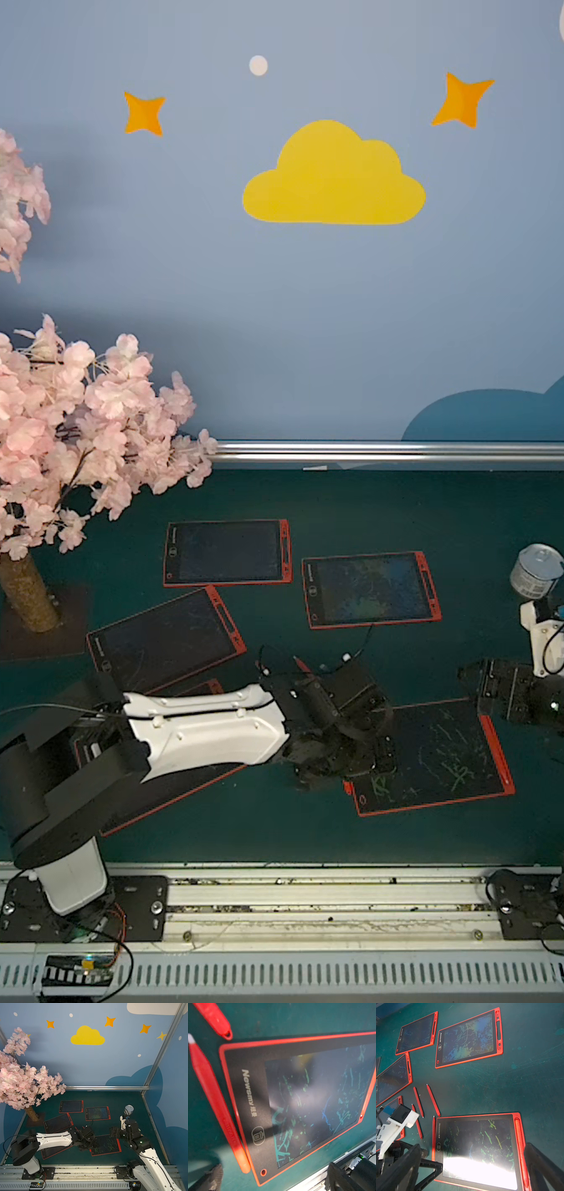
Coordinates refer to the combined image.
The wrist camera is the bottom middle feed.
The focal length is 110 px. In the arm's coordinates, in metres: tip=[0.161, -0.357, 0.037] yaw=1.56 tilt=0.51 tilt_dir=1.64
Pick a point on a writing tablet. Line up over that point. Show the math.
Writing tablet: pixel (305, 1104)
Spot straight below the gripper: (265, 1149)
Offset right in the picture ~ 0.051 m
Offset up in the picture ~ 0.038 m
Picture right, in the arm's axes = (cos(yaw), sin(yaw)) = (cos(1.56), sin(1.56)) = (0.011, 1.000)
Picture up, in the arm's axes = (-sin(yaw), cos(yaw)) = (-1.000, 0.011)
Move = offset right * picture right + offset up * picture up = 0.051 * (0.011, 1.000) + 0.038 * (-1.000, 0.011) = (-0.037, 0.051) m
Goal = tip + move = (0.161, -0.357) + (-0.037, 0.051) = (0.124, -0.306) m
Distance to move = sqrt((-0.037)**2 + 0.051**2) = 0.063 m
Lined up before moving (within 0.02 m)? 0.063 >= 0.02, so no
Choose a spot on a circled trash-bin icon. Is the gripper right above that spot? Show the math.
Circled trash-bin icon: pixel (258, 1136)
Spot straight below the gripper: (265, 1149)
Offset right in the picture ~ -0.007 m
Offset up in the picture ~ 0.019 m
Picture right, in the arm's axes = (cos(yaw), sin(yaw)) = (cos(1.56), sin(1.56)) = (0.011, 1.000)
Picture up, in the arm's axes = (-sin(yaw), cos(yaw)) = (-1.000, 0.011)
Move = offset right * picture right + offset up * picture up = -0.007 * (0.011, 1.000) + 0.019 * (-1.000, 0.011) = (-0.019, -0.007) m
Goal = tip + move = (0.161, -0.357) + (-0.019, -0.007) = (0.142, -0.364) m
Distance to move = sqrt((-0.019)**2 + (-0.007)**2) = 0.02025 m
Lined up (within 0.02 m)? 0.02025 >= 0.02, so no
